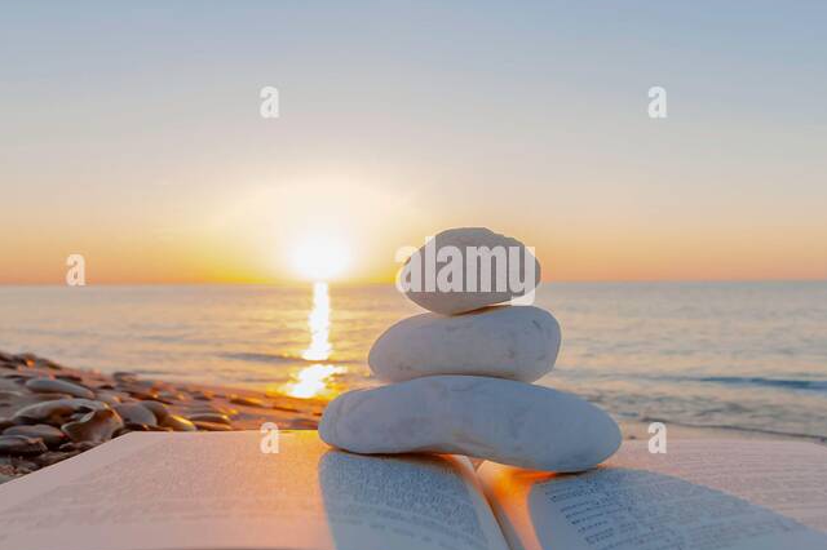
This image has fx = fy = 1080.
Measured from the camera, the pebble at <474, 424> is twenty centimetres away.
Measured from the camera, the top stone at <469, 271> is twenty-three centimetres away.
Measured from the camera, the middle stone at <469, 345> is twenty-two centimetres away.
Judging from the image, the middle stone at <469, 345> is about four centimetres long.
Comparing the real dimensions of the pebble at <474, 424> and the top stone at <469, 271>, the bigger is the pebble.
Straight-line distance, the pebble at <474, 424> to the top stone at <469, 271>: four centimetres.
